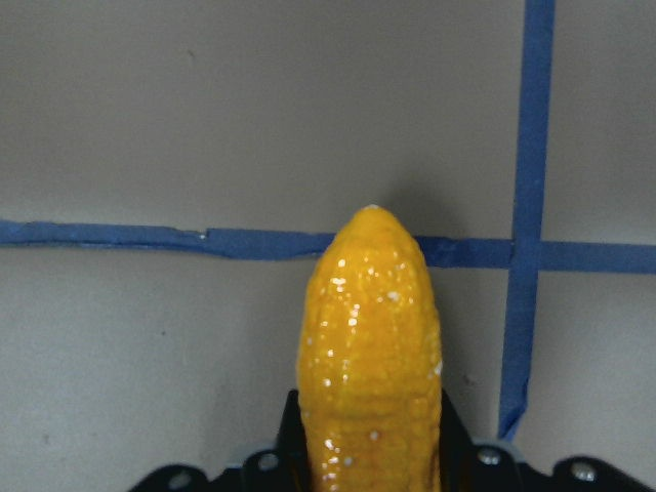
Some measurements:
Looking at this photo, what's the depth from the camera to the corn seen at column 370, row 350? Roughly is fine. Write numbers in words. Twelve centimetres.
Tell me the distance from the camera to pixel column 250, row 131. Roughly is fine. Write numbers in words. Fifteen centimetres.
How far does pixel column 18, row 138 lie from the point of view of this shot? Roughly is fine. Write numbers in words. Fifteen centimetres.
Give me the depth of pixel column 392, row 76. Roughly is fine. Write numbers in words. Fifteen centimetres.
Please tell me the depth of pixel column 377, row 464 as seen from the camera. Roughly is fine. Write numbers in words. Twelve centimetres.
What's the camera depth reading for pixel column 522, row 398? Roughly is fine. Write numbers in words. Sixteen centimetres.
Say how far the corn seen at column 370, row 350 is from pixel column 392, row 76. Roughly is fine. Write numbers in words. Nine centimetres.
